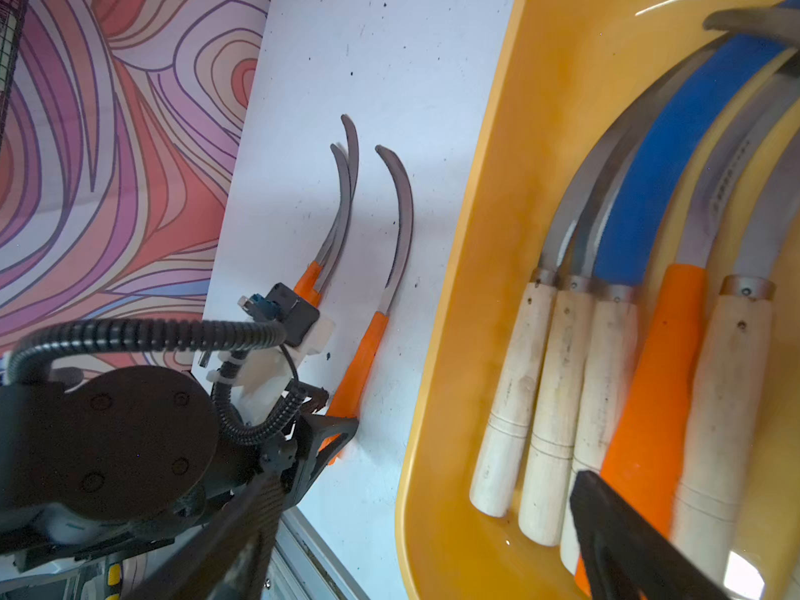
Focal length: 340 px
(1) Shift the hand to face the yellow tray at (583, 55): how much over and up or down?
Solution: Right by 95 millimeters and up by 123 millimeters
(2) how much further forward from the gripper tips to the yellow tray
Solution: Around 192 millimeters
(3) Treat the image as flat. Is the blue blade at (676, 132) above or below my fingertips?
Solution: Above
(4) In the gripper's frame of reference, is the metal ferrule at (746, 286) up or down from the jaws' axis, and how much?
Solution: Up by 28 millimeters
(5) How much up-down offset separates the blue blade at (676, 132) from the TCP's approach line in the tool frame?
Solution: Up by 83 millimeters
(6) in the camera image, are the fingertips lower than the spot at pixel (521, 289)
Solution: Yes
